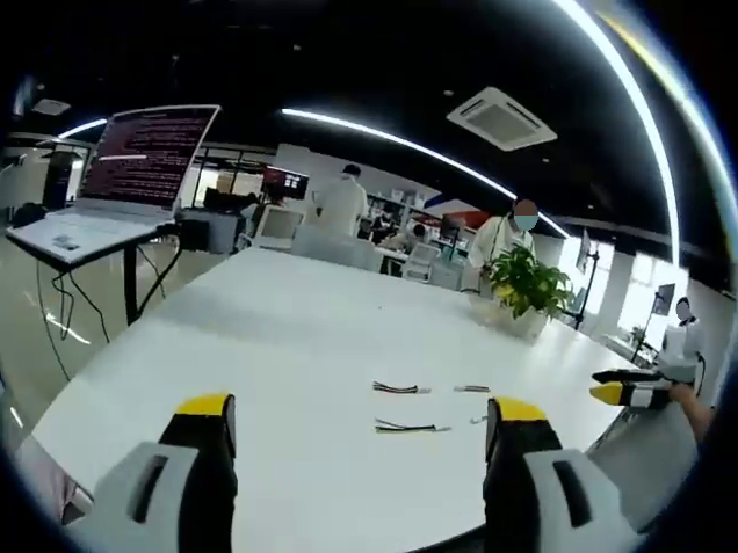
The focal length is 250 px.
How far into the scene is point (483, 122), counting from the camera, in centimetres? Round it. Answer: 230 cm
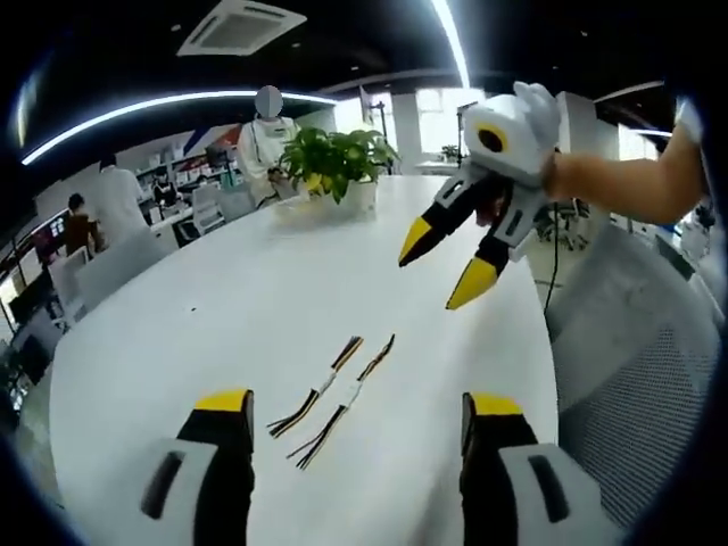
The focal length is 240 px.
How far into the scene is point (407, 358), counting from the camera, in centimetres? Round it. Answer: 26 cm
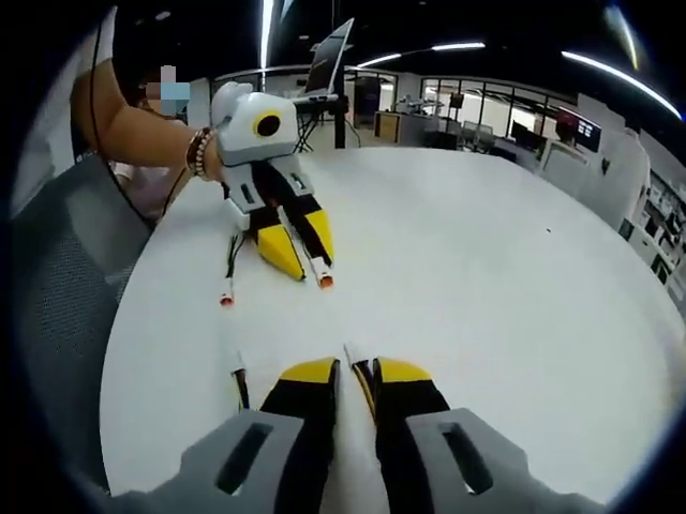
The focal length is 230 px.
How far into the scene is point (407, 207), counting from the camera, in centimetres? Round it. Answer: 29 cm
